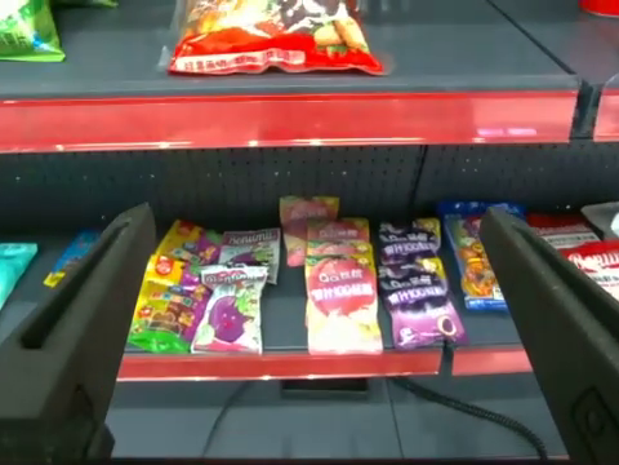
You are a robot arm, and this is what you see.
**between the spot at (370, 435) and the spot at (99, 92) which is further from camera**
The spot at (370, 435)

**How far is the spot at (173, 96) from me, looking through this camera?**
326 mm

**Distance of the spot at (431, 417) from camera < 580 mm?**
Nope

**From the camera's viewpoint, is the spot at (98, 165) closer in than the spot at (206, 52)?**
Nope

**Give me the direct distance from the spot at (206, 52) to the spot at (173, 96).**
50 mm

**What is the depth value of the spot at (605, 163)?**
804 mm

**Estimate the true distance between the spot at (370, 435) and the spot at (98, 165).**
761 mm

